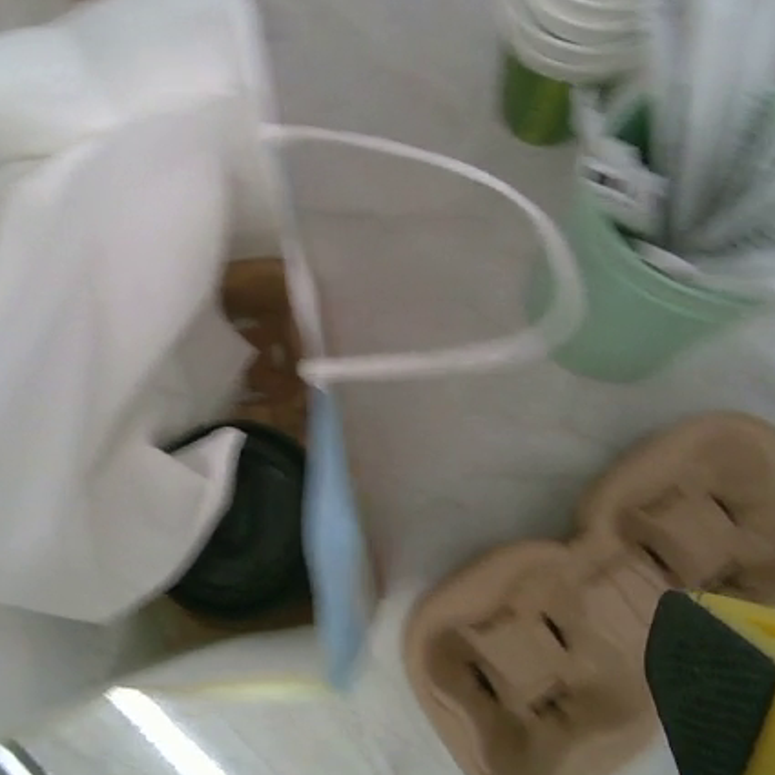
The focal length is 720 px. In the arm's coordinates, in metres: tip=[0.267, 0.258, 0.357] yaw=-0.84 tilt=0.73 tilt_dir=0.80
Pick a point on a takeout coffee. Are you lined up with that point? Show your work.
Takeout coffee: at (247, 527)
Going straight down, the gripper lands at: (339, 599)
Offset right in the picture: about -0.044 m
Offset up in the picture: about 0.022 m
Picture right, in the arm's axes = (cos(yaw), sin(yaw)) = (cos(-0.84), sin(-0.84)) = (0.667, -0.745)
Picture up, in the arm's axes = (-sin(yaw), cos(yaw)) = (0.745, 0.667)
Move = offset right * picture right + offset up * picture up = -0.044 * (0.667, -0.745) + 0.022 * (0.745, 0.667) = (-0.013, 0.047) m
Goal = tip + move = (0.267, 0.258) + (-0.013, 0.047) = (0.254, 0.305) m
Distance to move = sqrt((-0.013)^2 + 0.047^2) = 0.049 m
Lined up (within 0.02 m)? 0.049 >= 0.02, so no
